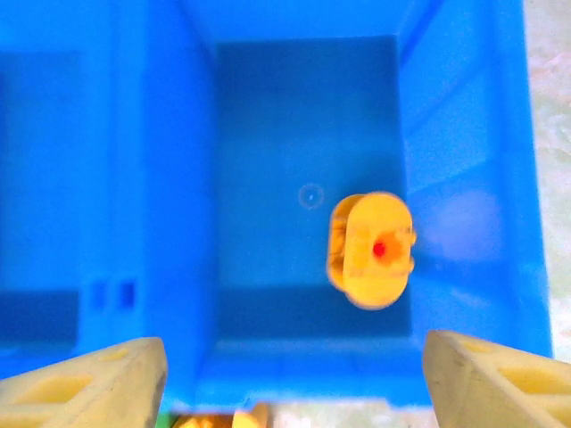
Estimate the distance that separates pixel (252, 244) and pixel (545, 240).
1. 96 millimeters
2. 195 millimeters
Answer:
2. 195 millimeters
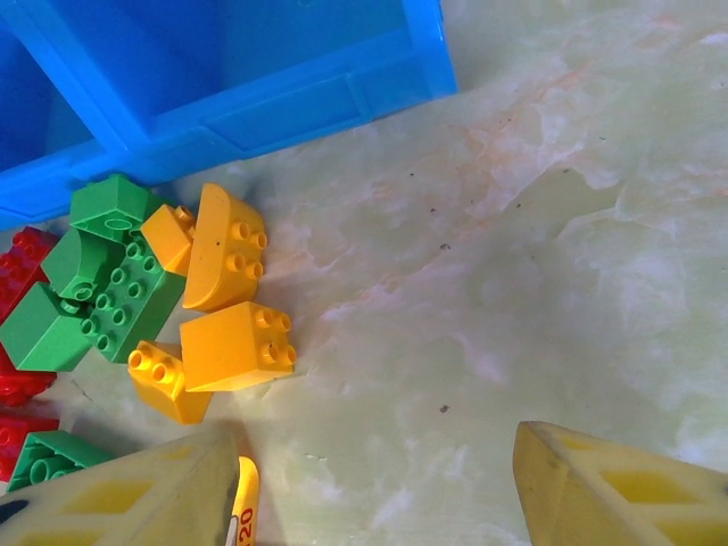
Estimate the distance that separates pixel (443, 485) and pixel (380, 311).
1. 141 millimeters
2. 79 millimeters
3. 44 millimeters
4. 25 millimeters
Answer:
2. 79 millimeters
